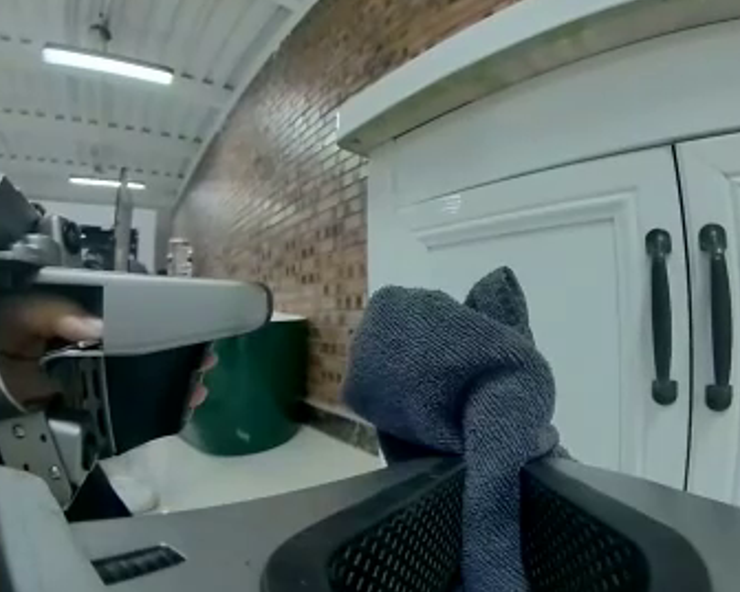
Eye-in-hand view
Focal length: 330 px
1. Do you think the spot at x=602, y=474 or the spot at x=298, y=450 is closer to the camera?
The spot at x=602, y=474.
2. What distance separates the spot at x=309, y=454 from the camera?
4.4 feet.
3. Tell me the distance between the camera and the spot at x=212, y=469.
4.0 feet.
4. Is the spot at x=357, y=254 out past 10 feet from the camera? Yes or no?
No.
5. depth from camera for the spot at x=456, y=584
0.3 feet.
